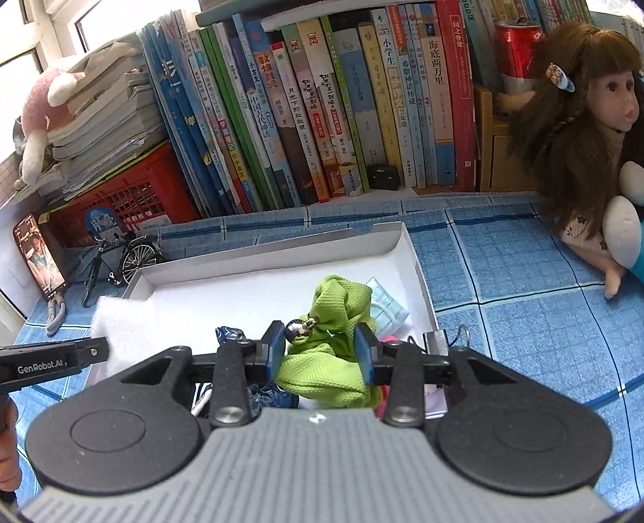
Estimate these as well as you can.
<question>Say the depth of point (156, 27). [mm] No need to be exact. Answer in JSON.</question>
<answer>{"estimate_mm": 215}</answer>
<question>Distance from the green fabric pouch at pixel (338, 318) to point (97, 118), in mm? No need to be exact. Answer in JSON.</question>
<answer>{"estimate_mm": 365}</answer>
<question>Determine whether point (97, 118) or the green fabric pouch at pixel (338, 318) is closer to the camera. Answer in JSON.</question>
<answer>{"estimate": "green fabric pouch at pixel (338, 318)"}</answer>
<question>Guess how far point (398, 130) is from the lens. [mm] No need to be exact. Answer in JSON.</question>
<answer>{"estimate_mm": 328}</answer>
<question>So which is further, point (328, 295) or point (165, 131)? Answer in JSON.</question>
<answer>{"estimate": "point (165, 131)"}</answer>
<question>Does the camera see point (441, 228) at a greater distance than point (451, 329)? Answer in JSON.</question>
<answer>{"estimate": true}</answer>
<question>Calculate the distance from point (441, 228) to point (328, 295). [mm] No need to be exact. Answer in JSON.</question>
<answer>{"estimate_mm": 197}</answer>
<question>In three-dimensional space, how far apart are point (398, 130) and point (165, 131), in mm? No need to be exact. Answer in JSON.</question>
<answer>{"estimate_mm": 281}</answer>
